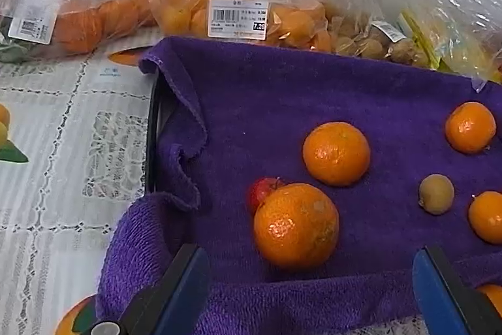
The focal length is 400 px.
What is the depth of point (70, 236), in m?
0.17
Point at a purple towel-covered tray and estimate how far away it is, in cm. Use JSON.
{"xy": [243, 104], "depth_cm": 29.1}
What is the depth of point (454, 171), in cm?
30.2
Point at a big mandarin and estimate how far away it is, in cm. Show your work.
Position in the image: (298, 221)
Edges: (253, 226), (339, 226)
Size in pixels = 339 - 253 = 86 px
Physical size ≈ 4.0 cm
Depth = focal length × physical size / size in pixels = 400 × 4.0 / 86 = 18.6 cm
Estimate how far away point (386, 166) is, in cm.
28.2
